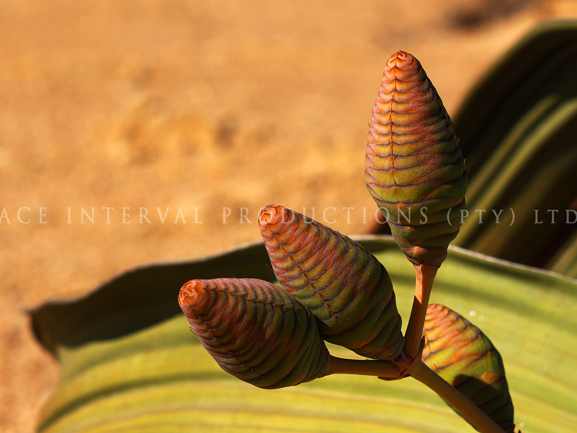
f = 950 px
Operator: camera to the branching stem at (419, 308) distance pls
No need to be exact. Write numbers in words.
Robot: twenty-seven centimetres
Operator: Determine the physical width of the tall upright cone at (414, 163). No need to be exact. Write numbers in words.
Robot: three centimetres
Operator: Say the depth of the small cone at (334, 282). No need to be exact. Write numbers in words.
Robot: twenty-five centimetres
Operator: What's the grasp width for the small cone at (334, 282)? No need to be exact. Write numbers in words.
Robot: two centimetres
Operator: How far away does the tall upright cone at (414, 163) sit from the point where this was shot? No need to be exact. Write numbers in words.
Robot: twenty-five centimetres
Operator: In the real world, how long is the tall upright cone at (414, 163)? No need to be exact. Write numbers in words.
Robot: six centimetres
